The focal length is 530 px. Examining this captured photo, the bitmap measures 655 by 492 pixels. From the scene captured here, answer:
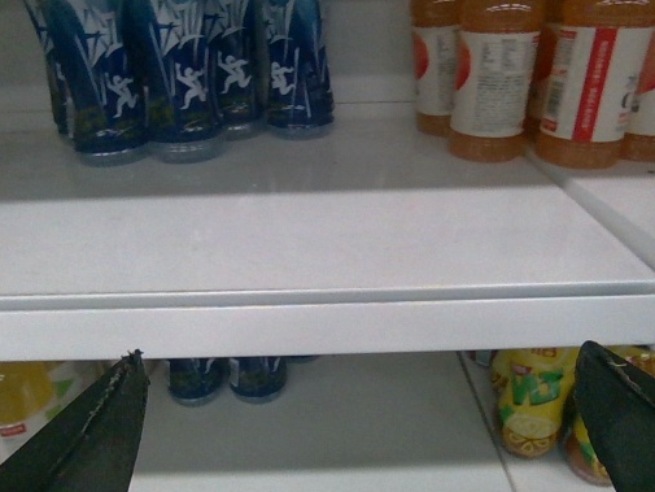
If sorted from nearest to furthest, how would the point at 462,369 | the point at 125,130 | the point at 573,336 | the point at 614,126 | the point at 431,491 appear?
the point at 573,336, the point at 614,126, the point at 125,130, the point at 431,491, the point at 462,369

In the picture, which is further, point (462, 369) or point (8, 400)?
point (462, 369)

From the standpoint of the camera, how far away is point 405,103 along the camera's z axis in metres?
0.571

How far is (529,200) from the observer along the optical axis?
378 millimetres

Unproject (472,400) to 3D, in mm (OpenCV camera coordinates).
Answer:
(168, 180, 601)

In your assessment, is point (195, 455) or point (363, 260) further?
point (195, 455)

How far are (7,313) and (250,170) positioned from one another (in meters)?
0.226

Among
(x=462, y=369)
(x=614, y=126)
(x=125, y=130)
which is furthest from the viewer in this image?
(x=462, y=369)

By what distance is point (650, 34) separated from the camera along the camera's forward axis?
0.379 metres

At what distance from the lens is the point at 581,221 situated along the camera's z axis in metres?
0.349

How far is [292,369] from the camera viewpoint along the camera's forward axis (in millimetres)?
651

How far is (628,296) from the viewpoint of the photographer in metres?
0.278

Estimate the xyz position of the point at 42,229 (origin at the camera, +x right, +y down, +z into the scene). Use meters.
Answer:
(-0.198, -0.012, 0.351)

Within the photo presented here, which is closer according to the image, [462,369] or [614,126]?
[614,126]

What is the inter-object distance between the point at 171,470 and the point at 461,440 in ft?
1.004

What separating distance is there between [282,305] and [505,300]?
0.120 metres

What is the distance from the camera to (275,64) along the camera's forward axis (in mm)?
483

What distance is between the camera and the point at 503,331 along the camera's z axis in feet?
0.934

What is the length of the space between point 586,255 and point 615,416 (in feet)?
0.794

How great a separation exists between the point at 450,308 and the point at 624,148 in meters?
0.263

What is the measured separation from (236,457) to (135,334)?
0.312 m

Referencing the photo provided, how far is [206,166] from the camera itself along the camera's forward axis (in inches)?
17.90

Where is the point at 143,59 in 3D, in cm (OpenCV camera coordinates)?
(-15.3, -15.6, 42.7)
